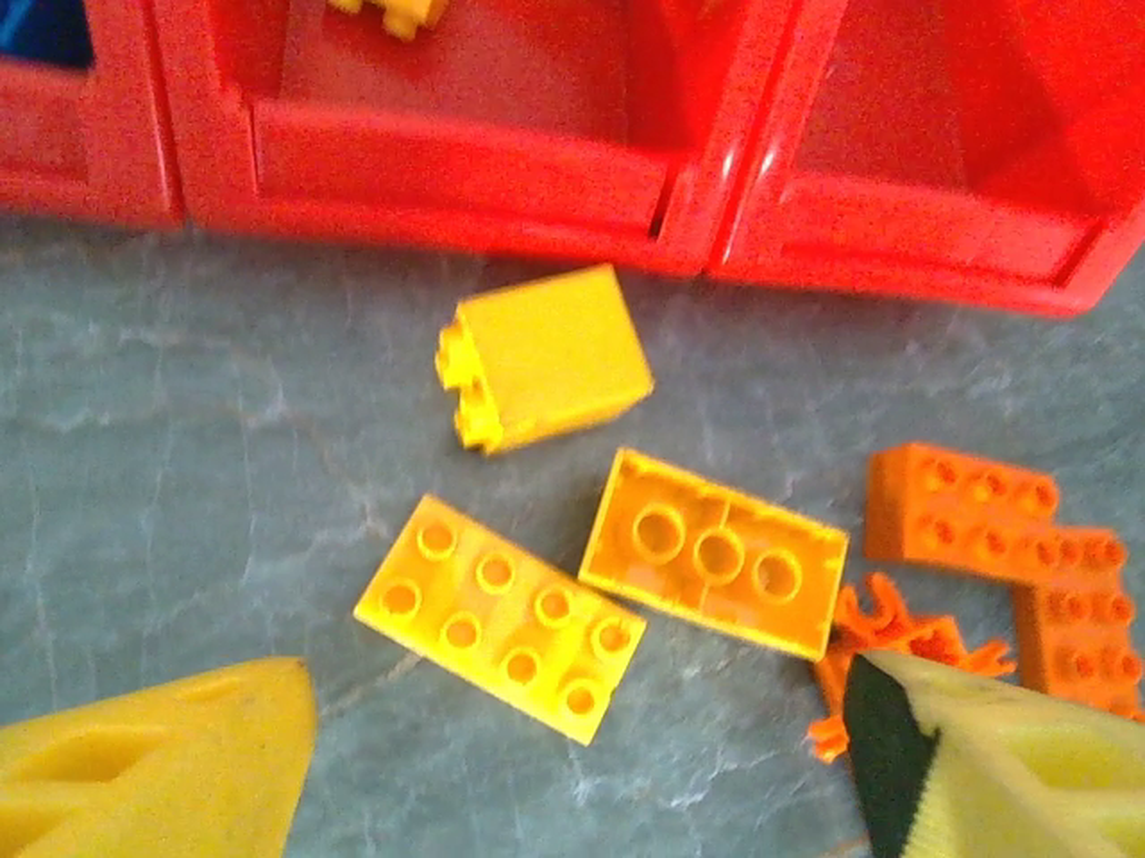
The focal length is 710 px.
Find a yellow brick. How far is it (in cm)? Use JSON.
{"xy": [689, 546], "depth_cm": 16.8}
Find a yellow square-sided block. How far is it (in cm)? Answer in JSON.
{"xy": [455, 594], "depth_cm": 16.5}
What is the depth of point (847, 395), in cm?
21.3
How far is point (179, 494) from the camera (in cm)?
16.5
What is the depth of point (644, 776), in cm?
17.6
